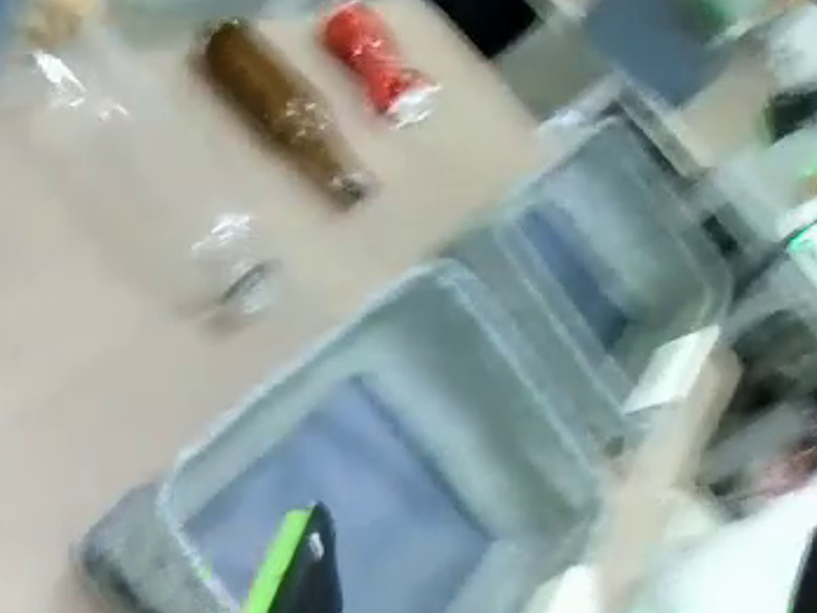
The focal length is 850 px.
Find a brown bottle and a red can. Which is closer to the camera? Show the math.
Brown bottle: at (285, 111), depth ≈ 67.7 cm
Red can: at (358, 36), depth ≈ 82.2 cm
Depths: 67.7 < 82.2
Answer: brown bottle
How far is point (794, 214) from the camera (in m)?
1.48
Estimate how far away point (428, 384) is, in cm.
59.0
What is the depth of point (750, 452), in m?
1.73
